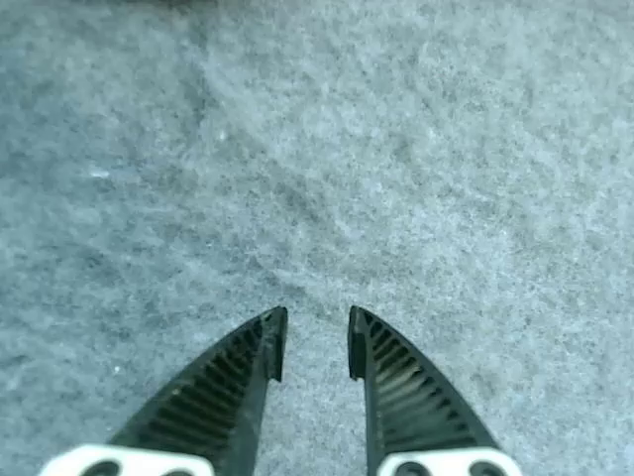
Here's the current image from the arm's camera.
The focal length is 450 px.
- delta depth the spot at pixel (395, 87) vs the spot at pixel (84, 88)? Report lengths in m. Use a full sentence.
- The depth gap between the spot at pixel (84, 88) and the farther spot at pixel (395, 87) is 0.031 meters.
- how far away is the spot at pixel (417, 112) from the camera in this shot
Report lengths in m. Use a full sentence.
- The spot at pixel (417, 112) is at a depth of 0.164 meters.
- Quick sanity check: the spot at pixel (561, 421) more than 0.08 meters out from the camera? (Y/N)
- Y.
- What's the depth of the spot at pixel (372, 361) in this frame? Report lengths in m. Use a full sentence.
- Along the camera's viewing axis, the spot at pixel (372, 361) is 0.099 meters out.
- i need the depth for the spot at pixel (250, 255)
Report lengths in m. Use a full sentence.
- The spot at pixel (250, 255) appears at a camera distance of 0.139 meters.
